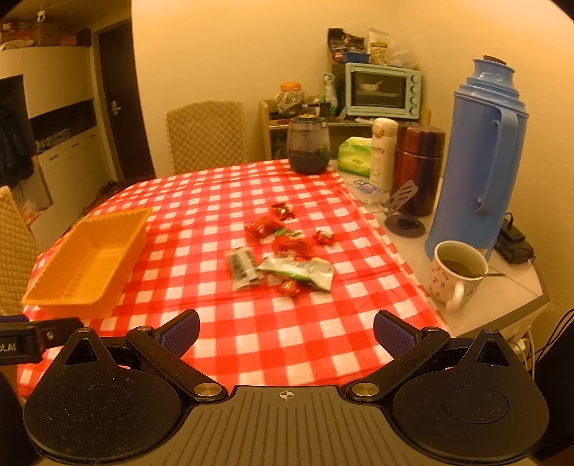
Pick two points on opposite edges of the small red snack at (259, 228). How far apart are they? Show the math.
Real span ≈ 5.5 cm
Edges: (251, 233), (276, 220)
Span in pixels = sqrt((276 - 251)^2 + (233 - 220)^2) = 28 px
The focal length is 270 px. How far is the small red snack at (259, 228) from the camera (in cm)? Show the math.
Depth = focal length * real span / span in pixels = 270 * 5.5 / 28 = 53.0 cm
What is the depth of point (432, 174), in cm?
49.5
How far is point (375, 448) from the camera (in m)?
0.038
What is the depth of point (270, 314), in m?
0.359
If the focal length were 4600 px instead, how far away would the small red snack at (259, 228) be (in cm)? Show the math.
Depth = focal length * real span / span in pixels = 4600 * 5.5 / 28 = 903.6 cm
